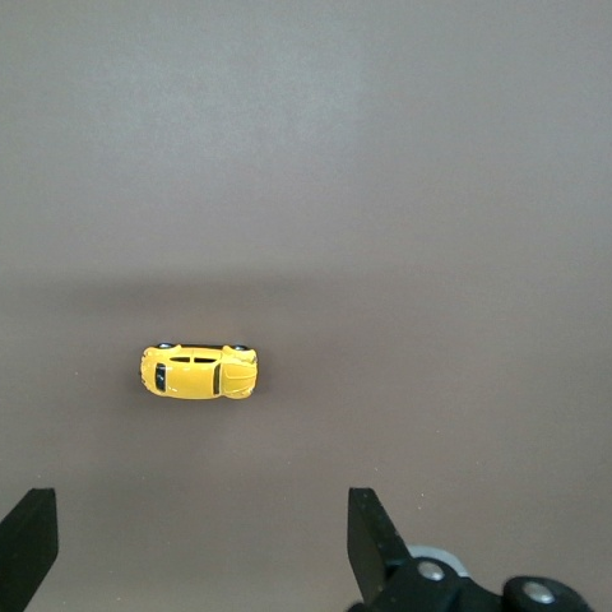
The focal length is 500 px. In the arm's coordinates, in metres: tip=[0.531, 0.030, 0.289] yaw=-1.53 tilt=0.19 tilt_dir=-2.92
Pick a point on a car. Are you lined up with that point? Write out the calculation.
Car: pixel (199, 372)
Spot straight below the gripper: (211, 291)
Offset right in the image ≈ -0.011 m
Offset up in the image ≈ -0.059 m
Image right, in the arm's axes = (cos(yaw), sin(yaw)) = (cos(-1.53), sin(-1.53)) = (0.041, -0.999)
Image up, in the arm's axes = (-sin(yaw), cos(yaw)) = (0.999, 0.041)
Move = offset right × image right + offset up × image up = -0.011 × (0.041, -0.999) + (-0.059) × (0.999, 0.041) = (-0.059, 0.009) m
Target = tip + move = (0.531, 0.030) + (-0.059, 0.009) = (0.472, 0.039) m
Distance to move = √((-0.059)² + 0.009²) = 0.060 m
Lined up (within 0.02 m)? 0.060 ≥ 0.02, so no
